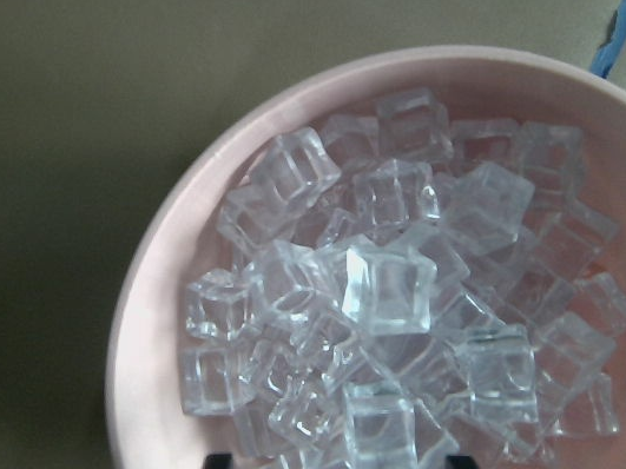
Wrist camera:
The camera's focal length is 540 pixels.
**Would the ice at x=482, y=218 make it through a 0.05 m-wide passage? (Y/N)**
Y

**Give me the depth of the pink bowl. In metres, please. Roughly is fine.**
~0.17 m

